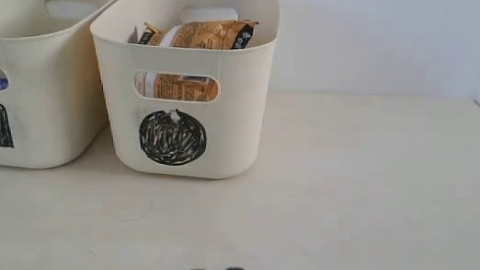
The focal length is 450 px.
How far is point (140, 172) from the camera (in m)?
0.489
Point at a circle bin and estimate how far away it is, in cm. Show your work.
Pixel: (222, 128)
Edges: (102, 74), (267, 86)
Size in the image = sqrt((267 - 102)**2 + (86 - 74)**2) = 165 px
Physical size ~ 15.5 cm
Depth = focal length * physical size / size in the image = 450 * 15.5 / 165 = 42.3 cm
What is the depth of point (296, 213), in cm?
43.8
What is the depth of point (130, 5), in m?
0.527
